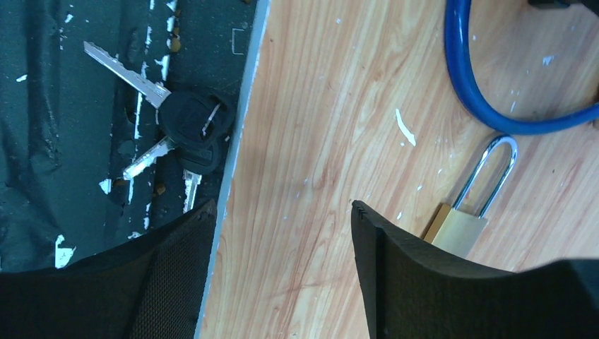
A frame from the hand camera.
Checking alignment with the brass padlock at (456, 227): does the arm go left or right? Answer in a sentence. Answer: Relative to my fingers, the brass padlock at (456, 227) is on my right.
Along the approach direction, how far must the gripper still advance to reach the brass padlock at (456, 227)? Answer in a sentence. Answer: Looking down the gripper's axis, the fingertips are behind the brass padlock at (456, 227) by 4.2 cm.
